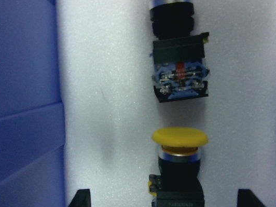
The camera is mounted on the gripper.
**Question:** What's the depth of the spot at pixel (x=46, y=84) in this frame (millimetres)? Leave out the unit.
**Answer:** 167

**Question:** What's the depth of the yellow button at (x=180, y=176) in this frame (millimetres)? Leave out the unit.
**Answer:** 161

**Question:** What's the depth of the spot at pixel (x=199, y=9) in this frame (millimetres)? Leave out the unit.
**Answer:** 178

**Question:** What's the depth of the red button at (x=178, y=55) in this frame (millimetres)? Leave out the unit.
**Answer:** 150

